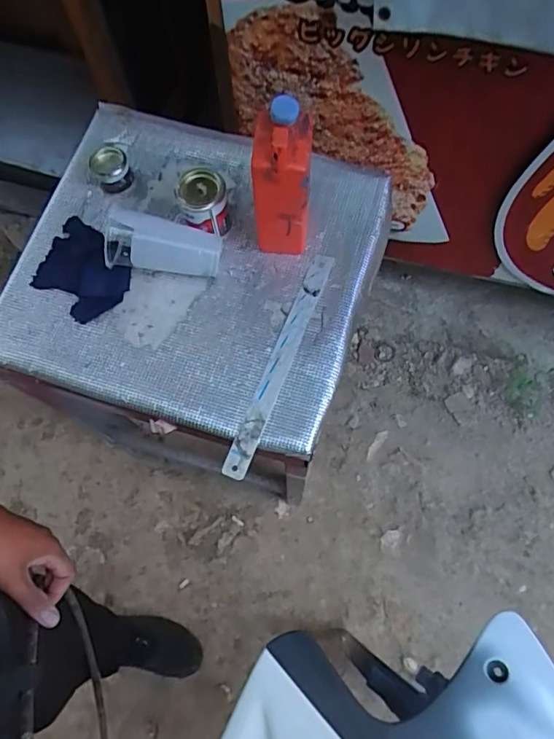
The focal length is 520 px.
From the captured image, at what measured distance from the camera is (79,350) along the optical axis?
2.403ft

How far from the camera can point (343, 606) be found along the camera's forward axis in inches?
49.29

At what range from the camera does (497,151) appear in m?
0.907

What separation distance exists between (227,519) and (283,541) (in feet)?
0.510

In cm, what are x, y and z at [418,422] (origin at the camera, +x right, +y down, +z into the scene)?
(37.7, 14.1, 137.9)

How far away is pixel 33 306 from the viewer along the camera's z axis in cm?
75.5

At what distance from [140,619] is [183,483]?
335 mm

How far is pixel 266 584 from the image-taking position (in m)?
1.280

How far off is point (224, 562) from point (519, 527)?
739mm

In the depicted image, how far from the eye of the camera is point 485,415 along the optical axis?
1365mm

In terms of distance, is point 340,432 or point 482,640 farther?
point 340,432

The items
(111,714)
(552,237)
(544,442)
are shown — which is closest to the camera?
(552,237)

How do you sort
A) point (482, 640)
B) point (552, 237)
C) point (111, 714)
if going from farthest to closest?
point (111, 714) > point (552, 237) > point (482, 640)

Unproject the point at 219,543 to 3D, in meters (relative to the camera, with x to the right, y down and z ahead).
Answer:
(-0.147, 0.446, 1.324)

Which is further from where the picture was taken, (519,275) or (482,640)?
(519,275)

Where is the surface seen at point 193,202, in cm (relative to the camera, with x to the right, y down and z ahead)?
(-11.6, -23.2, 71.5)

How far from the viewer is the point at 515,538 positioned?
127.0 centimetres

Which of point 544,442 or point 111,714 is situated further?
point 544,442

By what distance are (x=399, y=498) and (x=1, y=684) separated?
1.042 meters

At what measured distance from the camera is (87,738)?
3.934 ft

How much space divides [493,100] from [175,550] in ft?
3.904

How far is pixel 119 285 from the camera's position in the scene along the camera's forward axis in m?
0.738
